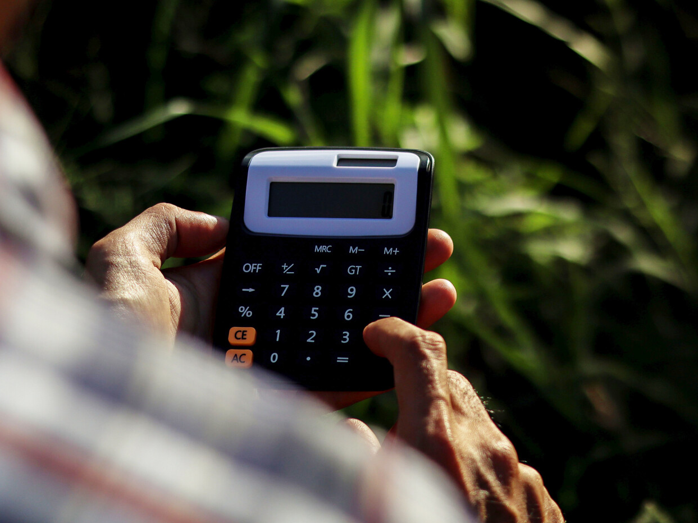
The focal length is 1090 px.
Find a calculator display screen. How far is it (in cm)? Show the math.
Pixel: (331, 200)
Endpoints: (268, 200), (390, 200)
Span in the image = 390 - 268 = 122 px
Real span ≈ 5.3 cm
Depth = focal length * real span / span in the image = 1090 * 5.3 / 122 = 47.4 cm
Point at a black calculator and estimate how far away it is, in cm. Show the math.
Pixel: (323, 261)
Endpoints: (275, 371), (368, 149)
Span in the image = sqrt((368 - 275)^2 + (371 - 149)^2) = 241 px
Real span ≈ 10.2 cm
Depth = focal length * real span / span in the image = 1090 * 10.2 / 241 = 46.1 cm
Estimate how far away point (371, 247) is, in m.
0.46
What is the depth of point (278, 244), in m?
0.47
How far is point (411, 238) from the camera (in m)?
0.46
